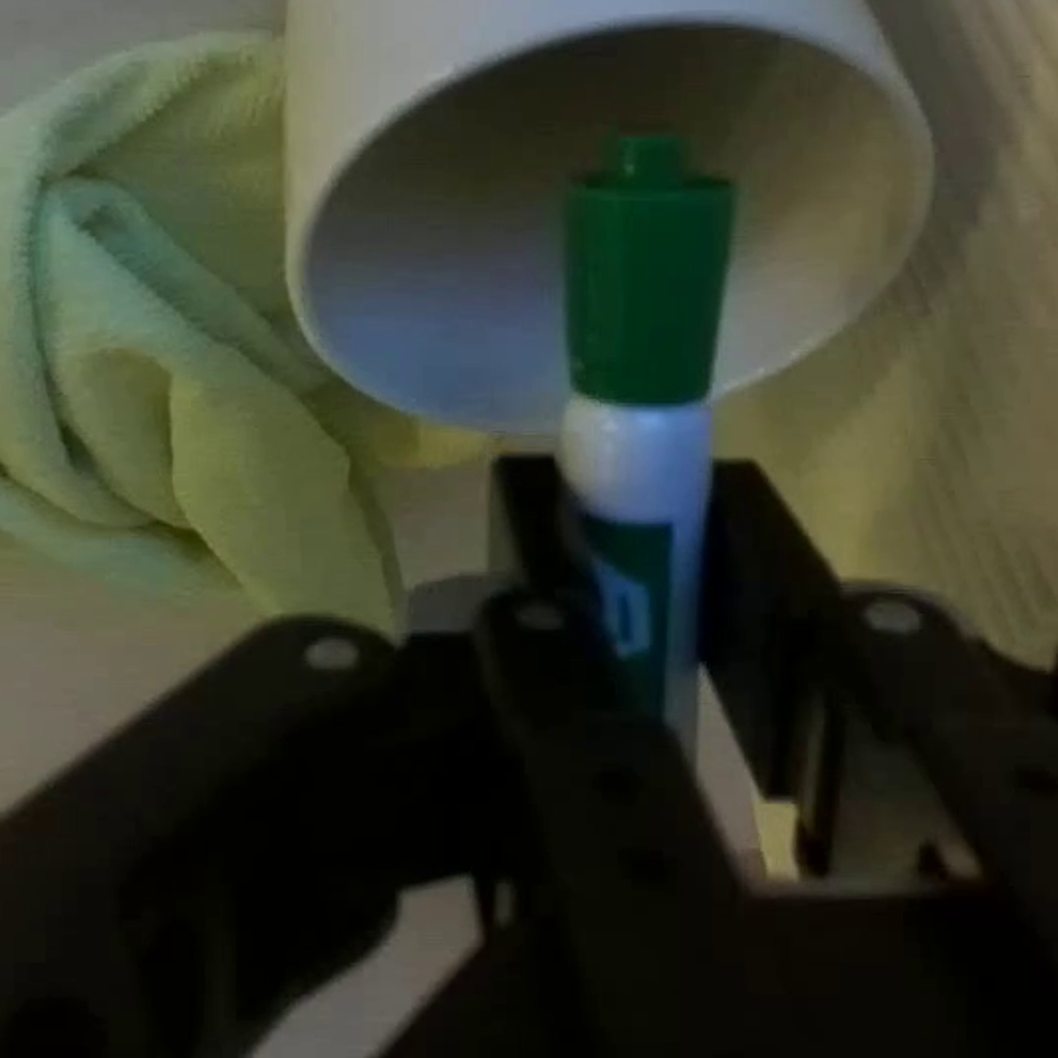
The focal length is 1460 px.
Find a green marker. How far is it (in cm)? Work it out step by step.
Location: (650, 211)
Opposite edges: (562, 432), (711, 443)
Span in pixels = sqrt((711 - 562)^2 + (443 - 432)^2) = 149 px
Physical span ≈ 1.6 cm
Depth = focal length * physical span / span in pixels = 1460 * 1.6 / 149 = 15.7 cm
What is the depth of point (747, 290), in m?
0.212
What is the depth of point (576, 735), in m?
0.102
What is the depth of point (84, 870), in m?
0.094
